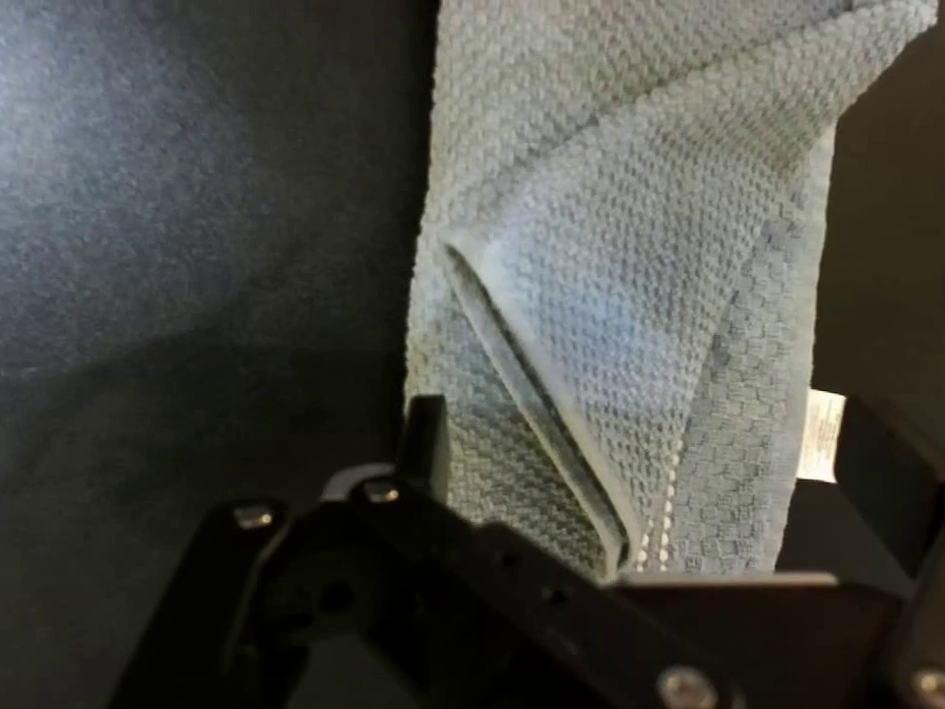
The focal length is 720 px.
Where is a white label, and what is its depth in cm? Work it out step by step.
Position in the image: (821, 434)
Endpoints: (816, 480), (827, 392)
Size in pixels = sqrt((827 - 816)**2 + (480 - 392)**2) = 89 px
Physical size ~ 3.5 cm
Depth = focal length * physical size / size in pixels = 720 * 3.5 / 89 = 28.3 cm
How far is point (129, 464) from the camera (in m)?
0.183
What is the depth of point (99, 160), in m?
0.173
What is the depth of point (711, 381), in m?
0.251
